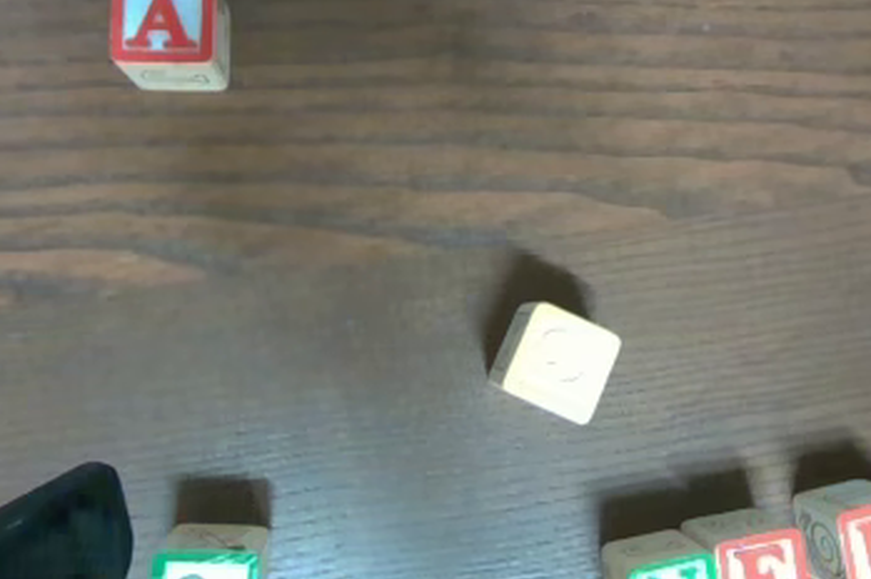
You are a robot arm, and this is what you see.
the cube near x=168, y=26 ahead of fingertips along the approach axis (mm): 171
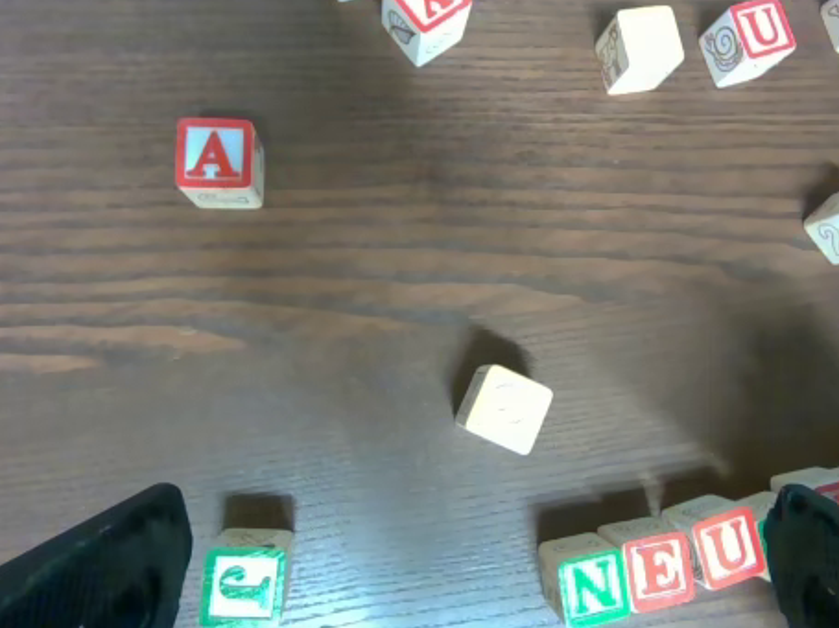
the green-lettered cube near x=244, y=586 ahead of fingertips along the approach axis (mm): 88
